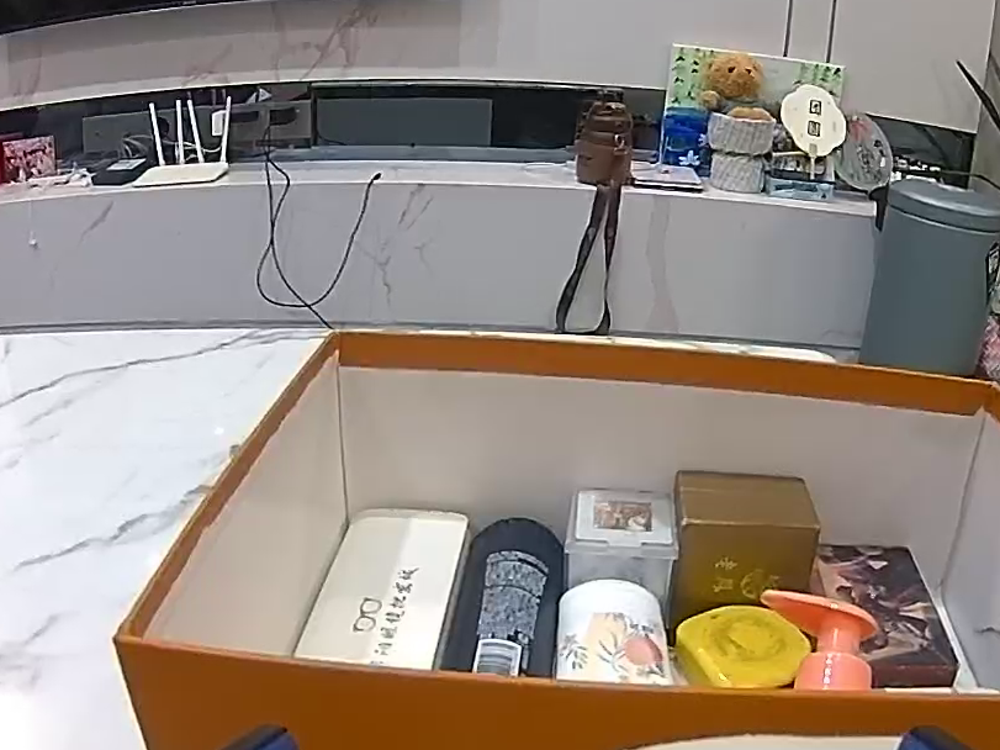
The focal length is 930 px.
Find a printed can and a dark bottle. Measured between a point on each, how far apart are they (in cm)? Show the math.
Printed can: at (610, 632), depth ≈ 36.2 cm
Dark bottle: at (508, 595), depth ≈ 36.8 cm
Difference across the image ≈ 4.3 cm
Depth difference = 36.8 - 36.2 = 0.6 cm
Straight-line distance = √(difference across the image² + depth difference²) = √(4.3² + 0.6²) = 4.3 cm
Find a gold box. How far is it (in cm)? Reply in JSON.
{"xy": [746, 539], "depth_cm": 38.0}
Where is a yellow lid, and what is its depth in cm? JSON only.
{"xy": [740, 650], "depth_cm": 36.9}
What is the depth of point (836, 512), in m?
0.422
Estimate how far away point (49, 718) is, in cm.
32.5
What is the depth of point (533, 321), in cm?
190.2
